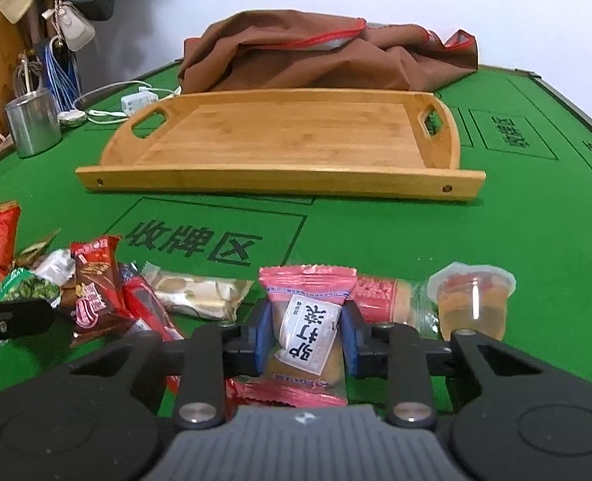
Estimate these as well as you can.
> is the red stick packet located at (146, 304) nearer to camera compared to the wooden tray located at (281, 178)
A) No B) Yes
B) Yes
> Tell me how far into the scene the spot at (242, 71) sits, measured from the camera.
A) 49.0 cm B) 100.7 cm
A) 49.0 cm
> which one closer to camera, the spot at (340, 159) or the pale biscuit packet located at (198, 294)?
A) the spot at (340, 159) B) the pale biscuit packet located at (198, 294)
B) the pale biscuit packet located at (198, 294)
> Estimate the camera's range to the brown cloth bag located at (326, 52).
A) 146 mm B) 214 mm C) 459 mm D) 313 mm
C) 459 mm
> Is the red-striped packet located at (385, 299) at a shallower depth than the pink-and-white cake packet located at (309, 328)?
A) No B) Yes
A) No
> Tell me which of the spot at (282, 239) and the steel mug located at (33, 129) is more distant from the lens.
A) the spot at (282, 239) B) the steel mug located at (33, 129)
B) the steel mug located at (33, 129)
